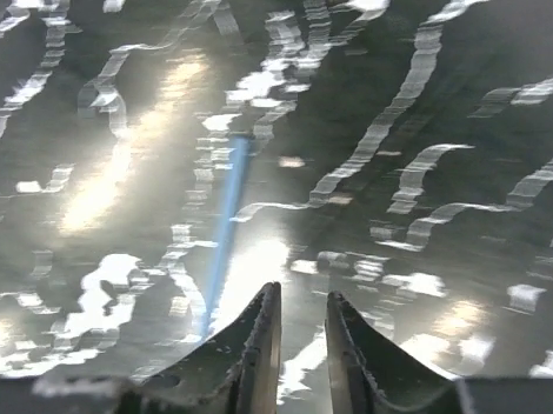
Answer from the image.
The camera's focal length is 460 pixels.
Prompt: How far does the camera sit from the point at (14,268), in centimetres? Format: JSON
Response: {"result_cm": 23.5}

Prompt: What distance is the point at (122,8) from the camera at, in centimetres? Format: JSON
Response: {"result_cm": 20.6}

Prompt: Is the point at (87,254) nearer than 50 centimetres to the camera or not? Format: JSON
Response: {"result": true}

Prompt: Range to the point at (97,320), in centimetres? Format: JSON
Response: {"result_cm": 23.3}

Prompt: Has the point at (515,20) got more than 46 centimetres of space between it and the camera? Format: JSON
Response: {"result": false}

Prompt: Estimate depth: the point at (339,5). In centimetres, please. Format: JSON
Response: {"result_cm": 19.4}

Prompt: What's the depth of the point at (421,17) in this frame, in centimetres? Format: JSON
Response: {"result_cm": 19.0}

